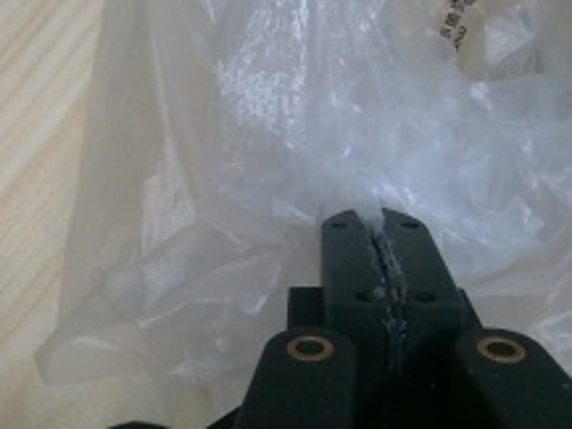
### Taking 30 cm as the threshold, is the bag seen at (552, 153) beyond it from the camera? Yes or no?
No

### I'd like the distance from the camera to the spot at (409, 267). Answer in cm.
8.6 cm

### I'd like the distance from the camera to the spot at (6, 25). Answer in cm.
16.5 cm

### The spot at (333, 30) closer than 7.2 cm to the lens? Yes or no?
No

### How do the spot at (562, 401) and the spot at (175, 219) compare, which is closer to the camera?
The spot at (562, 401)

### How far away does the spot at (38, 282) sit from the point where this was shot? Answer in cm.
14.4 cm

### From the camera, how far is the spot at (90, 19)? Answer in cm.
16.2 cm

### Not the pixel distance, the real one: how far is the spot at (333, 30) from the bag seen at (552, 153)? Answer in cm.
5.3 cm

